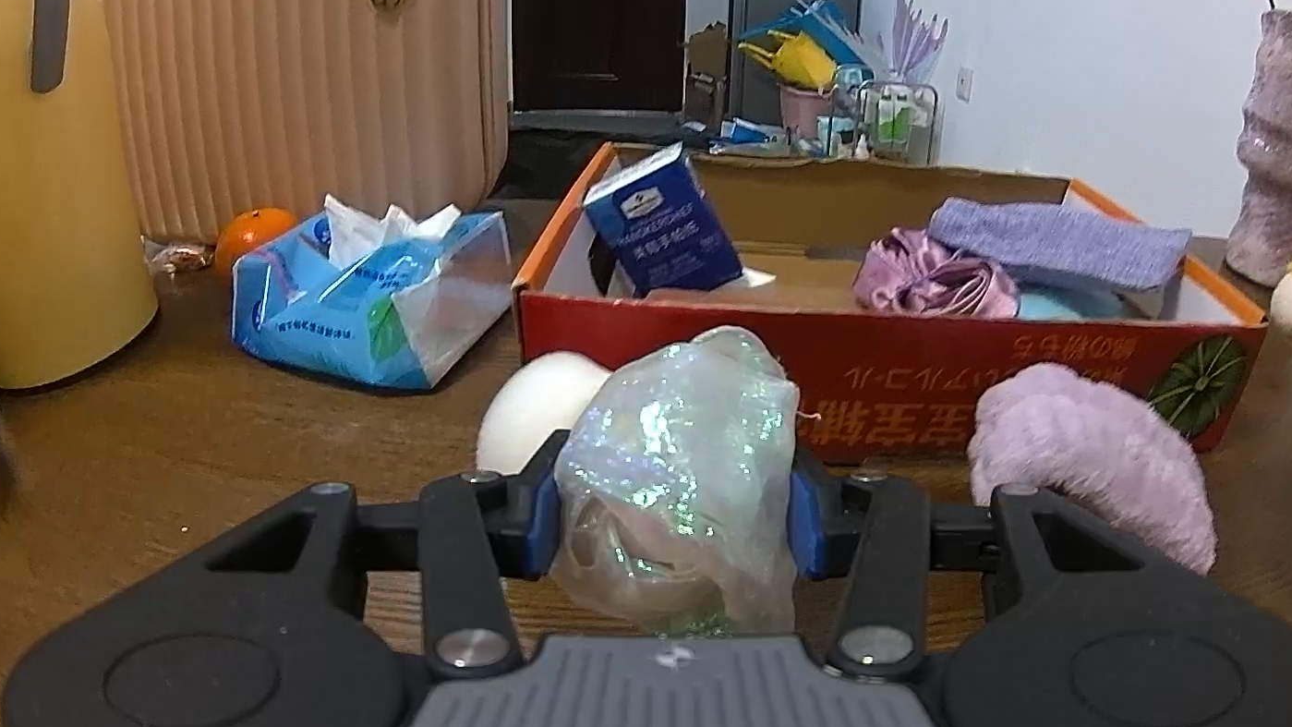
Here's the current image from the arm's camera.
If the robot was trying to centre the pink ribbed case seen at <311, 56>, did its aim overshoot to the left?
no
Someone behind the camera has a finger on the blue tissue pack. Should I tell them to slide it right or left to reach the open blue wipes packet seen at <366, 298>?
left
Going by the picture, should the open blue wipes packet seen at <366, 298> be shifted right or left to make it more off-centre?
left
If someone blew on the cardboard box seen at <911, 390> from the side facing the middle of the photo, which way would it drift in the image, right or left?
right
